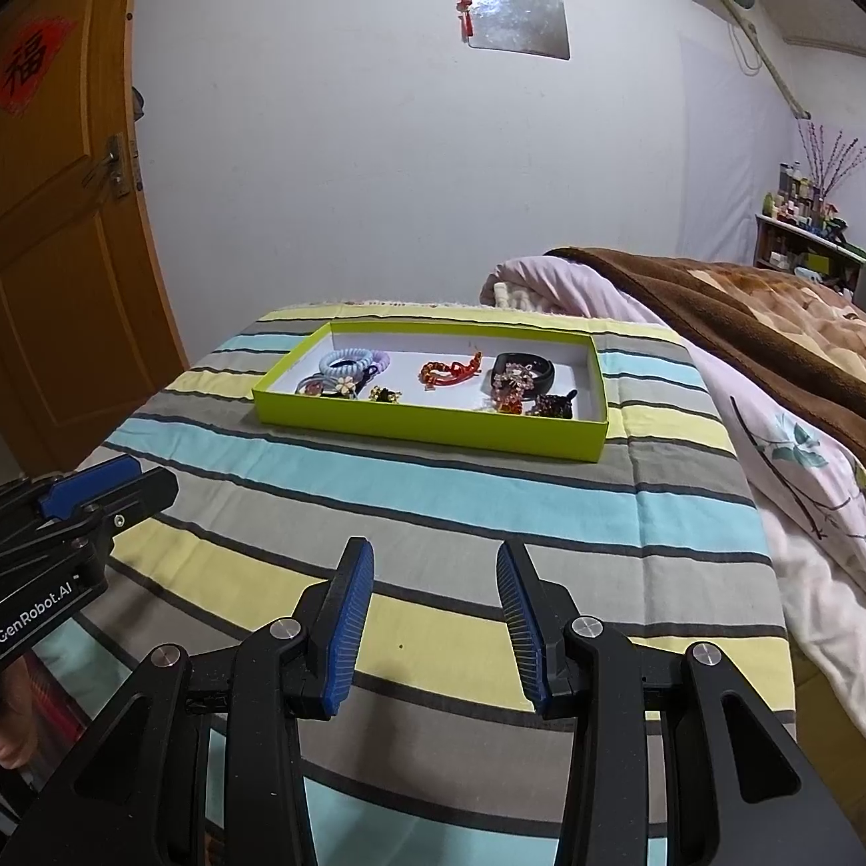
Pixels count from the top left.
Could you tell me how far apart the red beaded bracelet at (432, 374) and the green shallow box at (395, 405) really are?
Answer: ~4.0 inches
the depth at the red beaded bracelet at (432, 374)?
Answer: It's 14.8 inches away.
